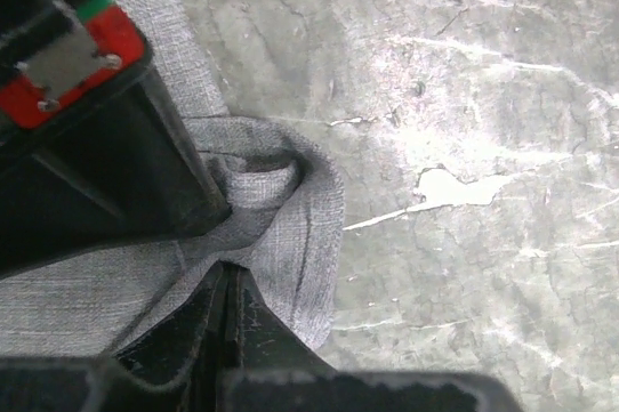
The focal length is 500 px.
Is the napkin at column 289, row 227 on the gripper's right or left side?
right
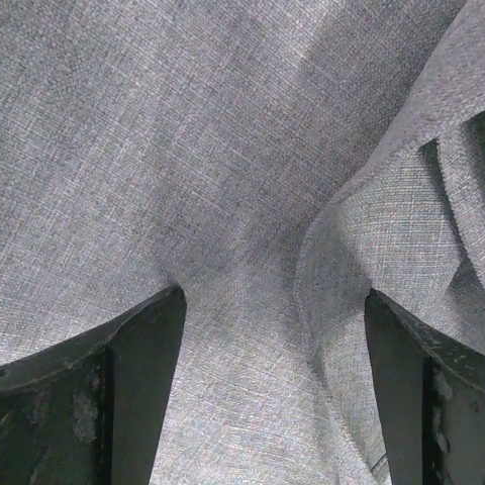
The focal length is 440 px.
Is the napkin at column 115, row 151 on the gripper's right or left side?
left
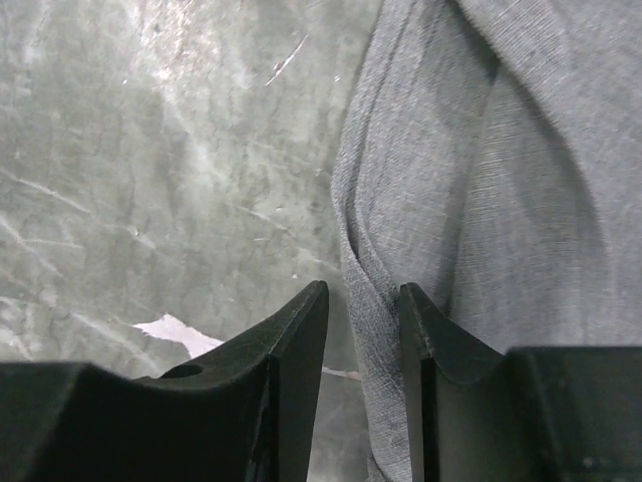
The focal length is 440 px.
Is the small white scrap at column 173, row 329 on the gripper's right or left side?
left
